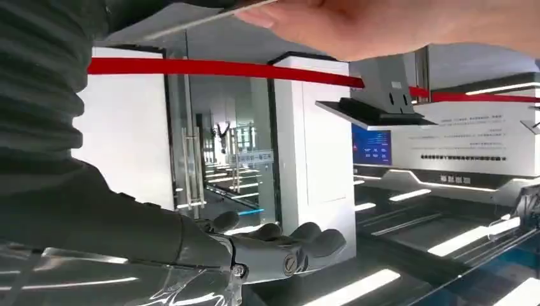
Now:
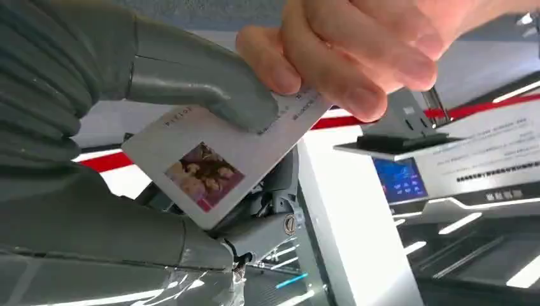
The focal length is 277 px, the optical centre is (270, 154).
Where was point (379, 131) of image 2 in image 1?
[363, 97]
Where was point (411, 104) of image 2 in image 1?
[399, 80]
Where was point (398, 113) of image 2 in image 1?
[385, 85]
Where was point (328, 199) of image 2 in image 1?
[300, 147]
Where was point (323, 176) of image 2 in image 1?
[300, 125]
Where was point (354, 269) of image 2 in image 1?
[306, 214]
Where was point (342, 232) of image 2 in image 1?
[304, 180]
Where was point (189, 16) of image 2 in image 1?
out of view
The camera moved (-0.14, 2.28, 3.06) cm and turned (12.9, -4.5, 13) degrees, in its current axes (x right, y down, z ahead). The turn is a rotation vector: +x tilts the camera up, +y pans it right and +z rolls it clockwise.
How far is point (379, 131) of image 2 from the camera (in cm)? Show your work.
Same point in image 1: (363, 97)
Lens distortion: small
With the camera's turn undone = (363, 97) rotated by (-12.9, 4.5, -13) degrees = (376, 137)
Parallax in y = 137 - 131 = 6 px, too small to triangulate
Depth by eye: about 112.8 cm
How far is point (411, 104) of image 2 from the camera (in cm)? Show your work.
Same point in image 1: (399, 80)
Lens distortion: small
With the camera's turn undone = (399, 80) rotated by (-12.9, 4.5, -13) degrees = (407, 113)
Parallax in y = 113 - 104 = 9 px, too small to triangulate
Depth by eye: about 113.2 cm
